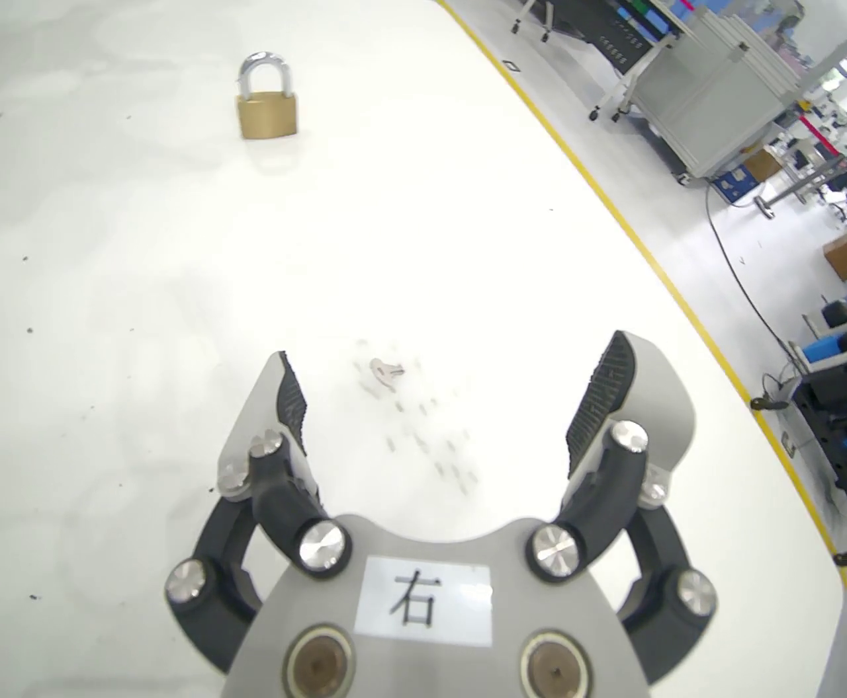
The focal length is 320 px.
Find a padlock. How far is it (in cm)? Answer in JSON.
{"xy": [266, 109], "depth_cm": 23.2}
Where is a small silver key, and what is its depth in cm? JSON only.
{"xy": [385, 371], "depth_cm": 20.5}
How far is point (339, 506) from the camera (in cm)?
16.8
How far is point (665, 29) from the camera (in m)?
1.894
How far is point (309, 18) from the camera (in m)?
0.334
